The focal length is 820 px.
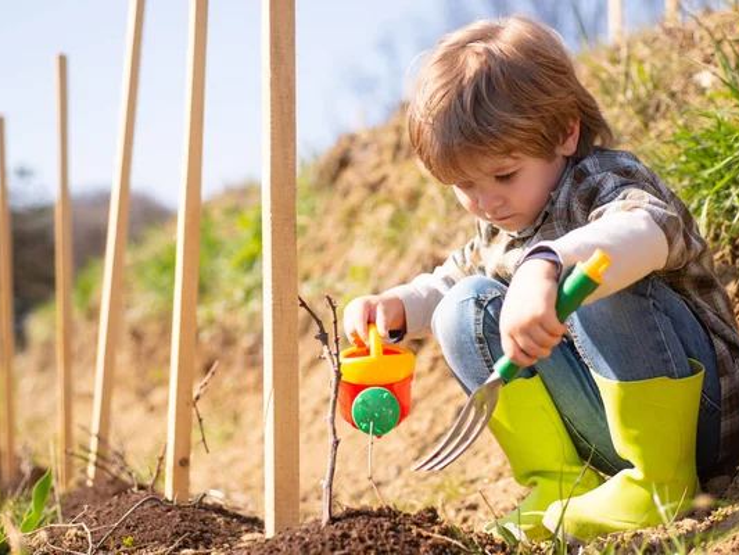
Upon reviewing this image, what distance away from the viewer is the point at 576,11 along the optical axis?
336 centimetres

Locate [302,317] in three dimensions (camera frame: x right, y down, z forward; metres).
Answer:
(-0.37, 0.22, 4.64)

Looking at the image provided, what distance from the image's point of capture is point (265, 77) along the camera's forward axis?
5.00ft

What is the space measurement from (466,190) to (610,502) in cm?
66

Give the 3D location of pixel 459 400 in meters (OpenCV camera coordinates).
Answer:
(0.34, 0.47, 3.13)

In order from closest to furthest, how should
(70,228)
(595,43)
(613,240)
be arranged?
(613,240), (70,228), (595,43)

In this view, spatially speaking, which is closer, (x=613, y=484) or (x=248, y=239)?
(x=613, y=484)

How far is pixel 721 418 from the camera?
5.45ft

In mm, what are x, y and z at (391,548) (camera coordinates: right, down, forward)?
(37, 451, 1372)

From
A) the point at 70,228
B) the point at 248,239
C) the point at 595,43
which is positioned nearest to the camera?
the point at 70,228

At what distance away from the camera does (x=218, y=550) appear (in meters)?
1.73

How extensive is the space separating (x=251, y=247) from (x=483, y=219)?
3824 millimetres

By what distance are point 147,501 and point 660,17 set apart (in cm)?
301

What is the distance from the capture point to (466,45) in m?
1.69

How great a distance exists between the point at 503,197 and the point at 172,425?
1006 millimetres

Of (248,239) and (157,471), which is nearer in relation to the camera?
(157,471)

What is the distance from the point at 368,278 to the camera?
4.27 metres

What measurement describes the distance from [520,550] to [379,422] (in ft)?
1.12

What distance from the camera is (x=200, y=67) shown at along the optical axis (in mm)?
2048

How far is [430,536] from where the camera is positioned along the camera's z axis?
4.73 ft

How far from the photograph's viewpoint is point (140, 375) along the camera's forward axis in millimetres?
6770

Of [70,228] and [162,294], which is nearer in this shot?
[70,228]

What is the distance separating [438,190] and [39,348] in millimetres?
7221
